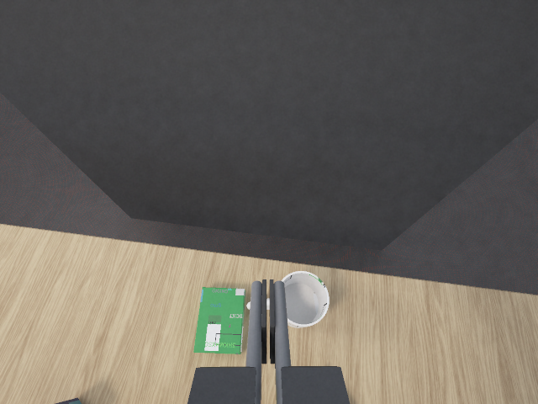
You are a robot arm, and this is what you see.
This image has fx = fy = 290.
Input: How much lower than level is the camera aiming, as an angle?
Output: 63°
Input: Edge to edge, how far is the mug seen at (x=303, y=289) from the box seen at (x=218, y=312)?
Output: 0.3 in
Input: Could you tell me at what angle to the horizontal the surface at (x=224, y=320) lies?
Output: 0°
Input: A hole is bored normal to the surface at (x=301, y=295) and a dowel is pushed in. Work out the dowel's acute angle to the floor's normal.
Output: 0°
